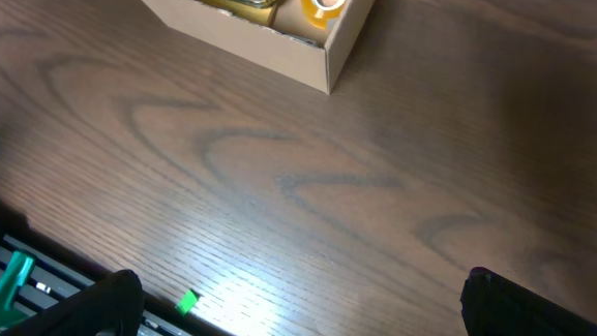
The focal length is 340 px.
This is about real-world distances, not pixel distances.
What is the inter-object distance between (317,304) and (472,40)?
294mm

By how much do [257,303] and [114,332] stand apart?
0.825 ft

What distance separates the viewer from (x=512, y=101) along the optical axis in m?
0.316

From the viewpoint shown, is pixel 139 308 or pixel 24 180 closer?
pixel 139 308

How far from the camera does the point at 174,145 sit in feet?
1.137

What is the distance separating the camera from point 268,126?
0.338m

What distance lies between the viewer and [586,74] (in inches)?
12.27

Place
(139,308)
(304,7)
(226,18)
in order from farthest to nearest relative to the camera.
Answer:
(304,7)
(226,18)
(139,308)

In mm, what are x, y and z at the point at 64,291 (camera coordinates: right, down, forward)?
(-228, 120, 321)

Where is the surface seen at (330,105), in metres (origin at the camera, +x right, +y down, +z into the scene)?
(0.032, -0.061, 0.334)

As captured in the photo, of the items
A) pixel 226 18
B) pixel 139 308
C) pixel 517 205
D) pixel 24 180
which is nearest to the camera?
pixel 139 308

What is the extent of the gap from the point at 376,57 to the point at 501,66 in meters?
0.118

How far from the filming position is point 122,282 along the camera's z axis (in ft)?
0.286

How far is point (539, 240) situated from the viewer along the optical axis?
0.300 m

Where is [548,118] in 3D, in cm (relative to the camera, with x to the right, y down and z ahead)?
(23.3, -4.6, 31.1)

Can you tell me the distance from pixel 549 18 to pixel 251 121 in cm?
30.4

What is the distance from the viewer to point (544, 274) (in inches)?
11.68

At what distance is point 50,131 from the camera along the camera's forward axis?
363 mm

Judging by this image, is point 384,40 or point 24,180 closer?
point 384,40

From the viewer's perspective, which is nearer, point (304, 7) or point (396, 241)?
point (396, 241)

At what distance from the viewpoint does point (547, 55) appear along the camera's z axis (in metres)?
0.317

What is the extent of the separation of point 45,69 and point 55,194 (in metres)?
0.142

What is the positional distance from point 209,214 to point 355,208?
14.4cm
